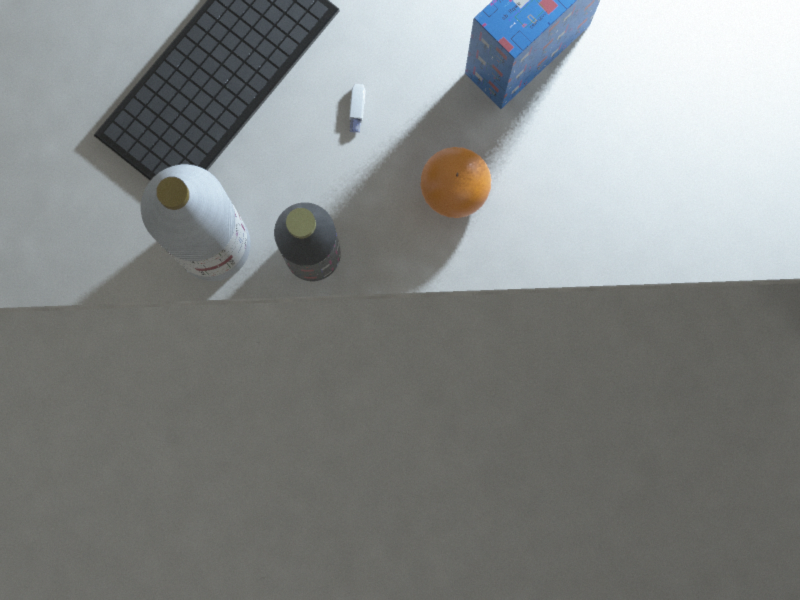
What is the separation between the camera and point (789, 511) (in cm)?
245.1

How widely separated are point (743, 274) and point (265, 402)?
102.2cm

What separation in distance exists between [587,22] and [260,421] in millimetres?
1042

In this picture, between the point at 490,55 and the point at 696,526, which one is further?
the point at 696,526

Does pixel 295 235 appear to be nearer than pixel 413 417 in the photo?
Yes

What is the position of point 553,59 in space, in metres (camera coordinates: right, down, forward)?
(0.183, -0.287, 1.727)

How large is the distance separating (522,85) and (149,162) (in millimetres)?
447

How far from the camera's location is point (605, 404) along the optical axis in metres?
2.473

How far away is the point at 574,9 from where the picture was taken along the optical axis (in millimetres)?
1557

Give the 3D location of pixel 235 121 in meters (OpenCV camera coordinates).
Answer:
(-0.194, -0.210, 1.706)

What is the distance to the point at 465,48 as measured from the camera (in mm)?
1731

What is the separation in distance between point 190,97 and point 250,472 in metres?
0.921

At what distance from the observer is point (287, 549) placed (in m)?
2.443

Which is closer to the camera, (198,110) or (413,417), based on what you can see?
(198,110)

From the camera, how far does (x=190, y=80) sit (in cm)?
171.2

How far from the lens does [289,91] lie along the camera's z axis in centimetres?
172.5

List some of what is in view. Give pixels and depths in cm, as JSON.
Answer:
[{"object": "keyboard", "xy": [212, 81], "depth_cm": 170.9}]

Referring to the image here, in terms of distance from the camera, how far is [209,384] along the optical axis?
8.128ft
